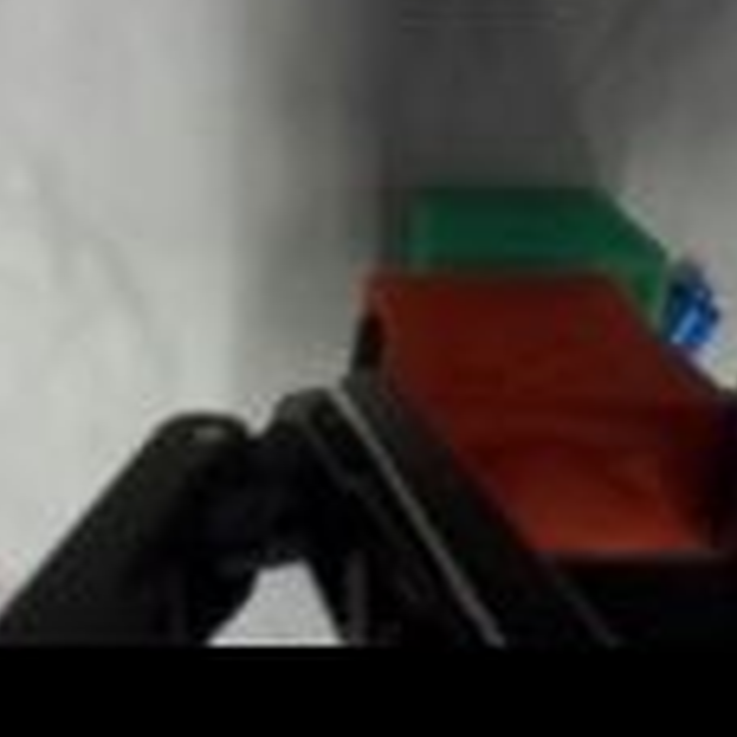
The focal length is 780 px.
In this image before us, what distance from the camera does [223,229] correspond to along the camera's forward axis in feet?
0.706

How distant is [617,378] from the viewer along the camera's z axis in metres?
0.126

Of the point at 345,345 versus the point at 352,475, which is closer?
the point at 352,475

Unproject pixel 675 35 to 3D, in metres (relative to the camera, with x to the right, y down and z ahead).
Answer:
(0.079, -0.085, 0.192)

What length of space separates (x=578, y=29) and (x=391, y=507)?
0.496 ft

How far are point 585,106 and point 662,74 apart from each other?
21 millimetres

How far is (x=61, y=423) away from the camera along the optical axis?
0.796ft

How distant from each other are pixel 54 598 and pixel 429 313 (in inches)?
3.31

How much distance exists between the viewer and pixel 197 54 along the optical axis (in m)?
0.194

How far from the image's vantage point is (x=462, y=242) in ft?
0.593

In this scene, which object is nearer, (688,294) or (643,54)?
(643,54)

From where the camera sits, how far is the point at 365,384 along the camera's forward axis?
0.112 metres

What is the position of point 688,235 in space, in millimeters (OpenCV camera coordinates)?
(89, -37, 216)

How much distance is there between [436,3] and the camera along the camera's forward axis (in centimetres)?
18.8

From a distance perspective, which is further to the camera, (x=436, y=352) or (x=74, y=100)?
(x=74, y=100)

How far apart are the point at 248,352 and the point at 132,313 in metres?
0.036

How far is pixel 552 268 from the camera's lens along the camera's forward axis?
17.3 centimetres
